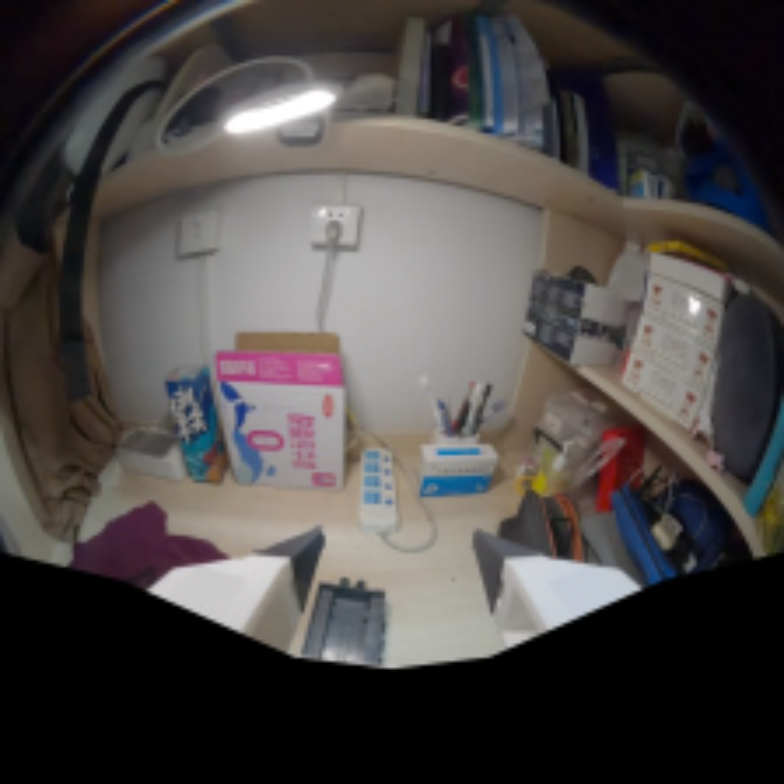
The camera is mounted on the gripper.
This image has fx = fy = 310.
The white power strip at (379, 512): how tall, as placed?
34 mm

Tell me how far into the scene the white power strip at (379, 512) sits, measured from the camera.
489 mm

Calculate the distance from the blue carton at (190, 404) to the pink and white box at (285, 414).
177 mm

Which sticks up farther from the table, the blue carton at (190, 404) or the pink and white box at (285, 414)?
the pink and white box

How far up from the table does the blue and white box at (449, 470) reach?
97 mm

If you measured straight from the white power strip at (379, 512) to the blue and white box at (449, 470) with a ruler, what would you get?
152 mm

